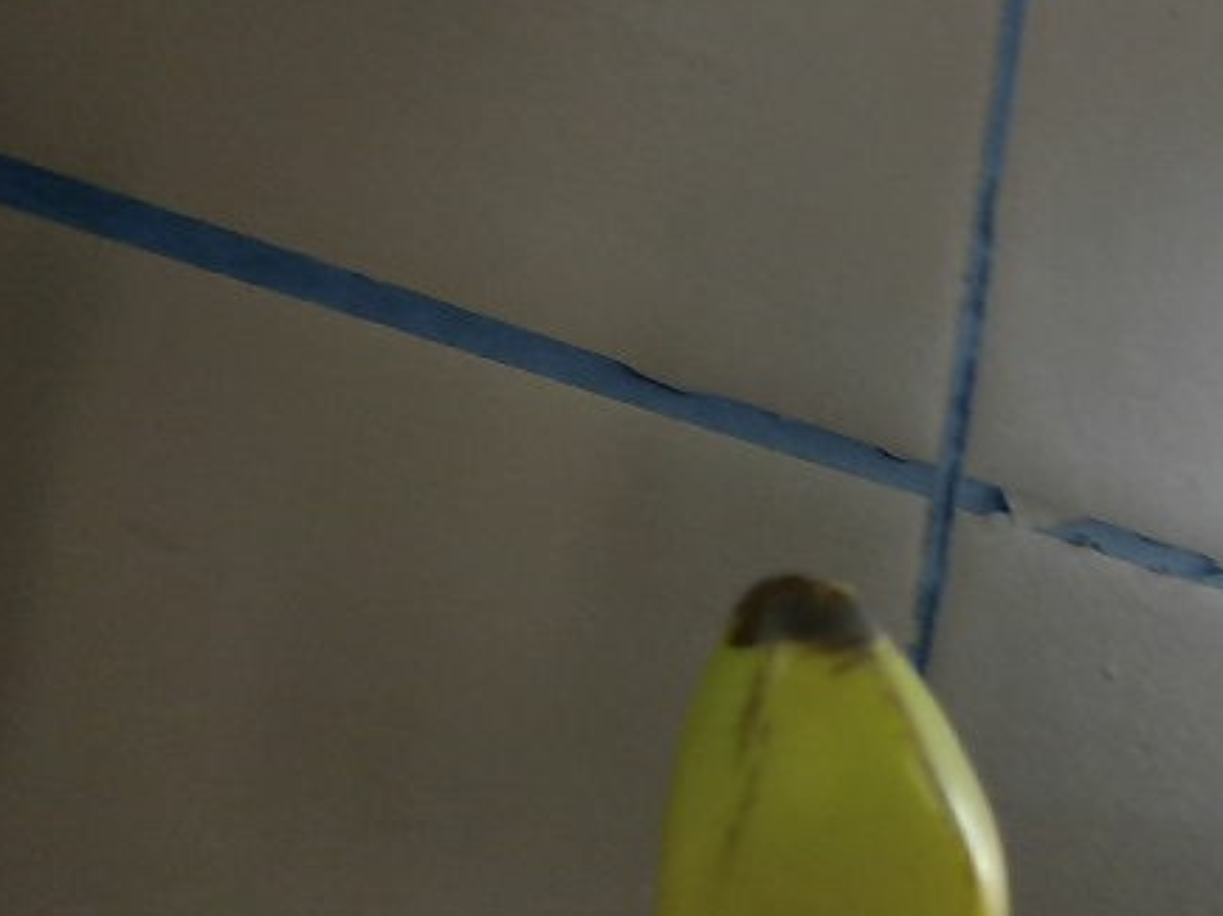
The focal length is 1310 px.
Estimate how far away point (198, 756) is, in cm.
28.3
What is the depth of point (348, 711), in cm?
30.1
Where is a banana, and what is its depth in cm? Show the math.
Pixel: (835, 875)
Edge pixels: (669, 810), (990, 810)
Apparent size = 990 − 669 = 321 px
Actual size ≈ 3.2 cm
Depth = focal length × actual size ÷ apparent size = 1310 × 3.2 ÷ 321 = 13.1 cm
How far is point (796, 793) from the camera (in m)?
0.124
